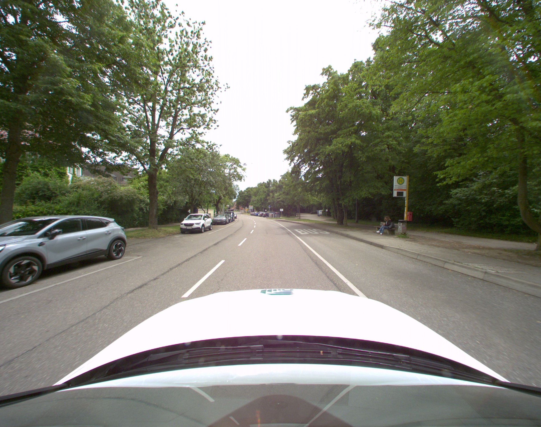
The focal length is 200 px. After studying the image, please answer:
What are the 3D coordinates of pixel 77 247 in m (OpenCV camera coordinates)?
(-5.61, 0.99, 5.76)

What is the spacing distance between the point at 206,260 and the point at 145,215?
16828 millimetres

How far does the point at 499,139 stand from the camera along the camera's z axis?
6.18 metres

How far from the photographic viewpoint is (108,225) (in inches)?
276

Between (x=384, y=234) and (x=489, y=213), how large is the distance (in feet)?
22.5

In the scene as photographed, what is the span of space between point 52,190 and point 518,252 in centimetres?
2334

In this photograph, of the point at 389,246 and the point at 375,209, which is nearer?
the point at 389,246

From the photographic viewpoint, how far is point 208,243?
1043 cm

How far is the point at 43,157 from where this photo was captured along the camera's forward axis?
771cm

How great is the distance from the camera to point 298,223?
27.4m

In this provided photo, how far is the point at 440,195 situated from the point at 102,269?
21745mm

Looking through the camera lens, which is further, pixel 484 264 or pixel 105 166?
pixel 105 166

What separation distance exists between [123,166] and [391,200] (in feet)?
89.6

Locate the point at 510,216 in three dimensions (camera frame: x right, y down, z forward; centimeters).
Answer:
(1286, 20, 1101)

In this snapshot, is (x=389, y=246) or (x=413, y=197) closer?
(x=389, y=246)

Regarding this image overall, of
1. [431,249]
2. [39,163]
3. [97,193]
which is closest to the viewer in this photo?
[431,249]

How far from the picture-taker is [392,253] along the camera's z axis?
7.36 m

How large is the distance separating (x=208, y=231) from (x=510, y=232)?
787 inches

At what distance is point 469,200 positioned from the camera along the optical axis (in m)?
13.2

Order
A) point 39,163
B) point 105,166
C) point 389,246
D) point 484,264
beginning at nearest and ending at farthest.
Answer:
point 484,264
point 389,246
point 105,166
point 39,163

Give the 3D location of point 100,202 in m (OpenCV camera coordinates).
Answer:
(-12.83, -0.75, 14.94)

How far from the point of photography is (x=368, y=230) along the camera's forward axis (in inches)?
608

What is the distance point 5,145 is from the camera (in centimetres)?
659
